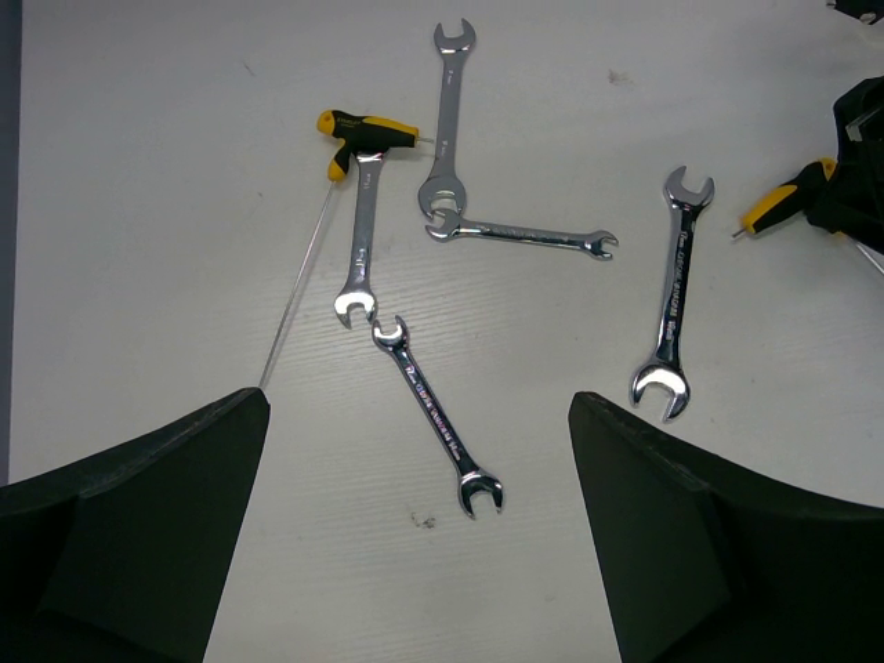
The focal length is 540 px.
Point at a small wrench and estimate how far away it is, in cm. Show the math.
Location: (474, 479)
Edge pixels: (394, 331), (479, 491)
Span in the image = sqrt((479 - 394)^2 + (491 - 331)^2) = 181 px
Actual span: about 12.0 cm
Depth = focal length * actual span / span in the image = 540 * 12.0 / 181 = 35.8 cm
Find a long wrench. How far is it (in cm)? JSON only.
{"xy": [444, 185], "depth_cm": 39.6}
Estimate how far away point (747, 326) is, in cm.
36.0
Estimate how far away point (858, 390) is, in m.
0.346
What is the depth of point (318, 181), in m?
0.404
